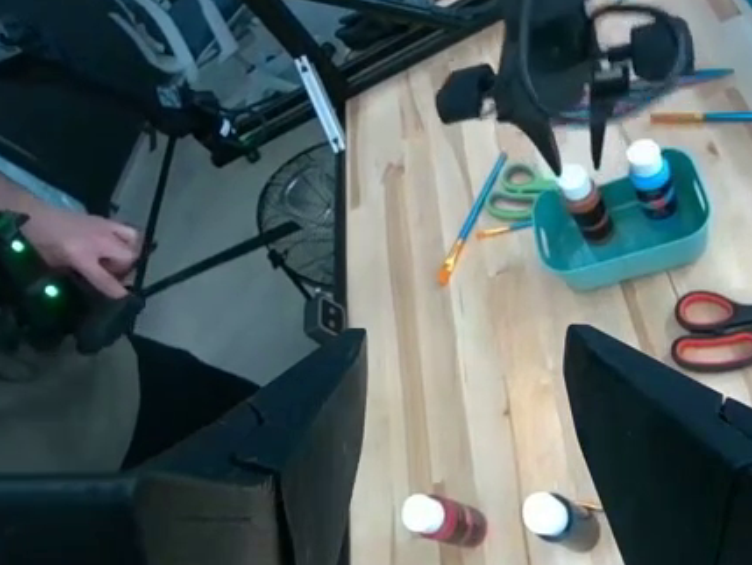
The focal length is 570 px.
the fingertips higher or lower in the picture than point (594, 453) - Higher
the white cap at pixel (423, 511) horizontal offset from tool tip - 11 millimetres left
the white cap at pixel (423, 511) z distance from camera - 435 millimetres
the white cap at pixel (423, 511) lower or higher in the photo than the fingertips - Lower
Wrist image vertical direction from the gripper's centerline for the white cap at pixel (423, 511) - Down
